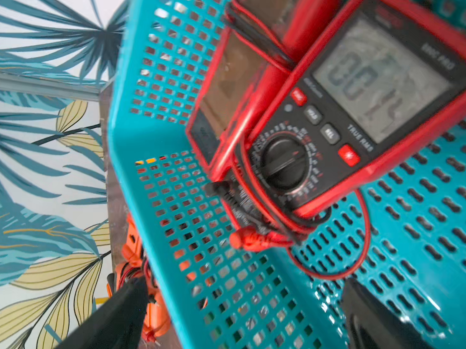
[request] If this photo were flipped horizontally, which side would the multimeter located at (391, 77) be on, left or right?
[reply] Left.
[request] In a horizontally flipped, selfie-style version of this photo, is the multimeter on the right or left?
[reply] Left.
